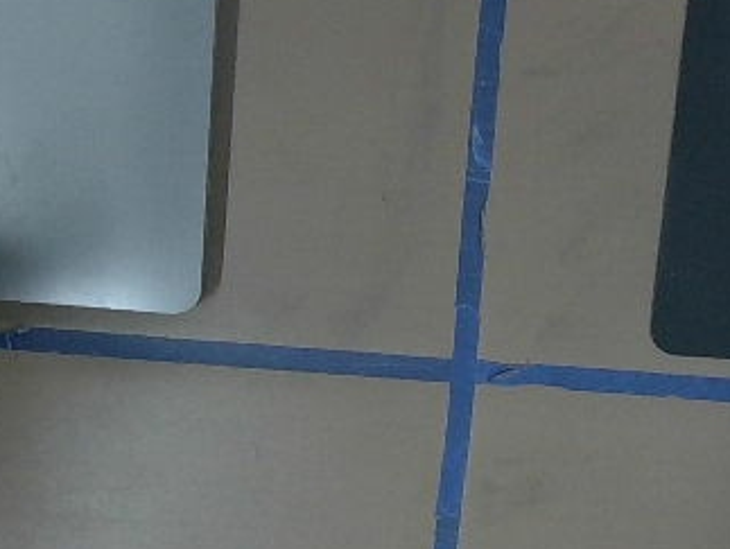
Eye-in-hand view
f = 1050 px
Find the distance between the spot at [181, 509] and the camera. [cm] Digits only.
43.2
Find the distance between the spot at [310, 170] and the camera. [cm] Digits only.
41.8
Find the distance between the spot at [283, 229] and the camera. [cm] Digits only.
42.1
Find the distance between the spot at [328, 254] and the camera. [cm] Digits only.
42.1
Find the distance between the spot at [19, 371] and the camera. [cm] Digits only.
42.9
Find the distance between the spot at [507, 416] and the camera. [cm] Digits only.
42.6
